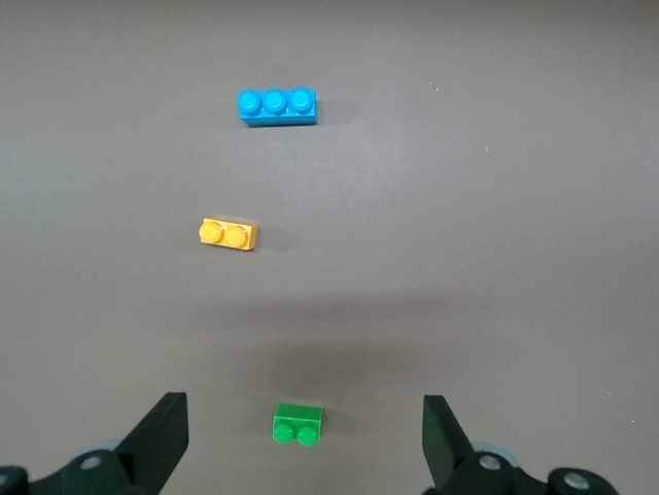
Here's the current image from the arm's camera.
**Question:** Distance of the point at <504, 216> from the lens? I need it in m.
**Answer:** approx. 0.536 meters

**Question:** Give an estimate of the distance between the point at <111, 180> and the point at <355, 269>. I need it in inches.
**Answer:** approx. 13.9 inches

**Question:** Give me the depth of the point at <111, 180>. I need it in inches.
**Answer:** approx. 21.3 inches

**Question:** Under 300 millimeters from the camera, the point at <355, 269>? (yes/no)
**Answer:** no

